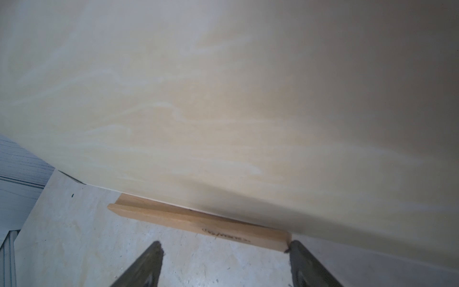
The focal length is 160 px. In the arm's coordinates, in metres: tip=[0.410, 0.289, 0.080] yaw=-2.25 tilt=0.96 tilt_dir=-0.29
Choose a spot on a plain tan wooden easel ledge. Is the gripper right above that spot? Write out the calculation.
Plain tan wooden easel ledge: at (141, 209)
Spot straight below the gripper: (261, 237)
Gap right in the picture ≈ -0.121 m
Gap up in the picture ≈ 0.023 m
Picture right, in the arm's axes = (cos(yaw), sin(yaw)) = (cos(-2.25), sin(-2.25)) = (-0.628, -0.778)
Picture up, in the arm's axes = (-sin(yaw), cos(yaw)) = (0.778, -0.628)
Move = gap right × picture right + gap up × picture up = -0.121 × (-0.628, -0.778) + 0.023 × (0.778, -0.628) = (0.094, 0.080) m
Target = tip + move = (0.410, 0.289) + (0.094, 0.080) = (0.504, 0.369) m
Length of the move = √(0.094² + 0.080²) = 0.123 m
Lined up (within 0.02 m)? 0.123 ≥ 0.02, so no
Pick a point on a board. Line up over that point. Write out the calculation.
Board: at (273, 114)
Spot straight below the gripper: (261, 237)
Gap right in the picture ≈ 0.044 m
Gap up in the picture ≈ 0.037 m
Picture right, in the arm's axes = (cos(yaw), sin(yaw)) = (cos(-2.25), sin(-2.25)) = (-0.628, -0.778)
Picture up, in the arm's axes = (-sin(yaw), cos(yaw)) = (0.778, -0.628)
Move = gap right × picture right + gap up × picture up = 0.044 × (-0.628, -0.778) + 0.037 × (0.778, -0.628) = (0.001, -0.057) m
Target = tip + move = (0.410, 0.289) + (0.001, -0.057) = (0.411, 0.232) m
Length of the move = √(0.001² + (-0.057)²) = 0.057 m
Lined up to begin with (within 0.02 m)? 0.057 ≥ 0.02, so no
